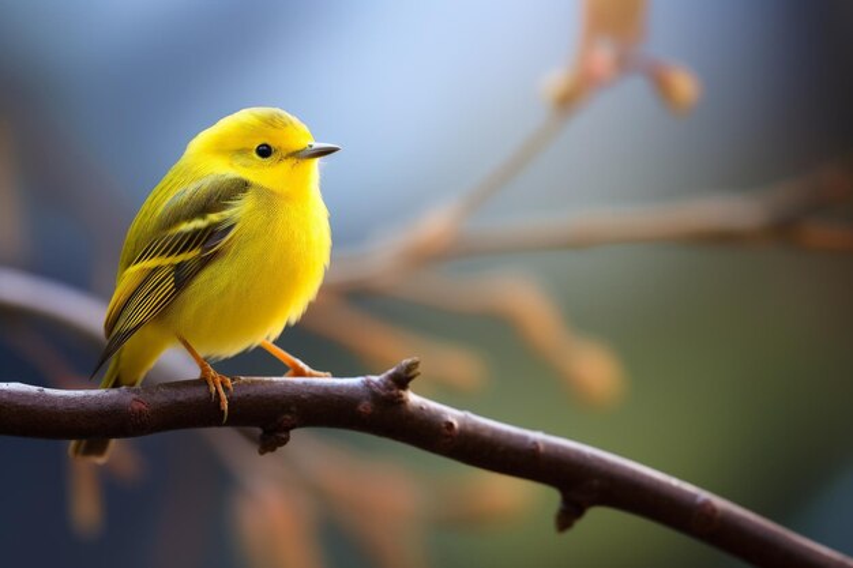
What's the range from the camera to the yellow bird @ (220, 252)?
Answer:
Roughly 45.2 centimetres
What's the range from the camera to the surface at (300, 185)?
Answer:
Roughly 44.5 centimetres
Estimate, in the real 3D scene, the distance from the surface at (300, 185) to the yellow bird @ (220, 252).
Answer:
Roughly 3.1 centimetres
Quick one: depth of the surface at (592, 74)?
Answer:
Roughly 50.6 centimetres
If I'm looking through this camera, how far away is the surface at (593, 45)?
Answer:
Roughly 51.4 centimetres
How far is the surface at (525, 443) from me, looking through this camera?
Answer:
Roughly 43.0 centimetres
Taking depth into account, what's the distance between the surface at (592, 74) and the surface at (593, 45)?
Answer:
Roughly 1.3 centimetres
